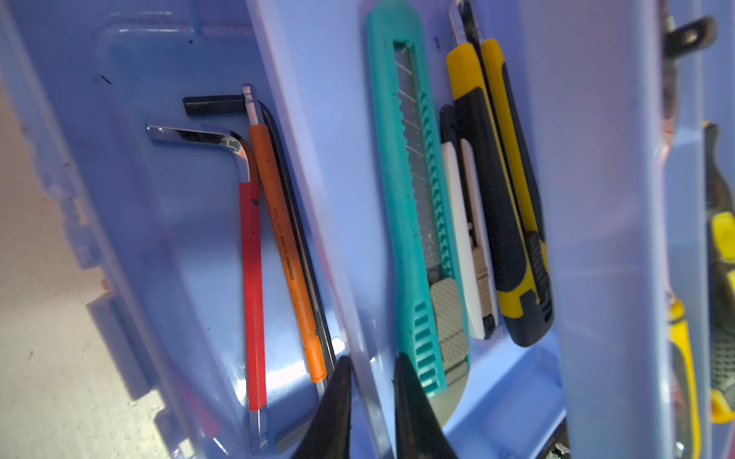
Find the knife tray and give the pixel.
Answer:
[316,179]

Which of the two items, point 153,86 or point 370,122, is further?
point 153,86

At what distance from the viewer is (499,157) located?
123mm

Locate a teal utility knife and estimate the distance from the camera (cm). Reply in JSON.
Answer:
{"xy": [414, 199], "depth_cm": 9.8}

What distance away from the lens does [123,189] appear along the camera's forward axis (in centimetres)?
13.0

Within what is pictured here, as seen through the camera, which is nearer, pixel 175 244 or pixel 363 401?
pixel 363 401

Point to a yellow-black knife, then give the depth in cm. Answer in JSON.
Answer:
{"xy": [496, 199], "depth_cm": 12.5}

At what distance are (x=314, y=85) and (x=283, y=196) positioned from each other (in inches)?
3.63

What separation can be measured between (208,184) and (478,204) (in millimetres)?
149

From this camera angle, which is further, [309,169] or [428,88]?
[428,88]

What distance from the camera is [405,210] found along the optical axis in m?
0.096

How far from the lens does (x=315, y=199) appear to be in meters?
0.073

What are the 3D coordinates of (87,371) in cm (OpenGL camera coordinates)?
(-13.9, -6.8, -12.6)

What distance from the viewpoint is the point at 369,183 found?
97mm

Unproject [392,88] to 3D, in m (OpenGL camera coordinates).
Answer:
(0.008, 0.045, -0.091)

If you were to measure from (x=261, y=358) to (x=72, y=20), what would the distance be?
185 millimetres

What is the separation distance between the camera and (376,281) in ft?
0.335

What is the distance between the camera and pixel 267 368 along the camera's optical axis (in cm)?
16.8

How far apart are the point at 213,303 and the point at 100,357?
0.052 meters

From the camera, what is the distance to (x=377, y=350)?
0.332 ft
